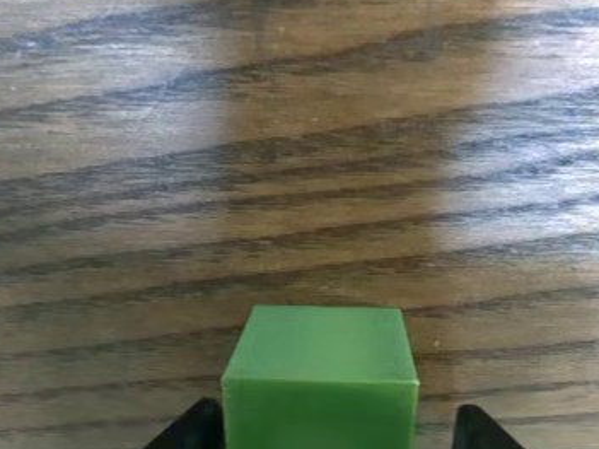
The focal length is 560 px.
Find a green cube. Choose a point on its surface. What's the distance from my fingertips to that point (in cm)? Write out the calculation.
Where the fingertips would meet: pixel (338, 433), depth ≈ 9.9 cm
Green cube: pixel (318, 381), depth ≈ 7.5 cm
Forward = object depth - fingertip depth = 7.5 - 9.9 = -2.4 cm
Right of the fingertips ≈ -0.3 cm
Down from the fingertips ≈ -1.5 cm
Distance = sqrt(forward^2 + right^2 + down^2) = sqrt((-2.4)^2 + (-0.3)^2 + (-1.5)^2) = 2.8 cm
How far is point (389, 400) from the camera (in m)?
0.075
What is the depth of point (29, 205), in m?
0.094
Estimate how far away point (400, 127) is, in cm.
8.9
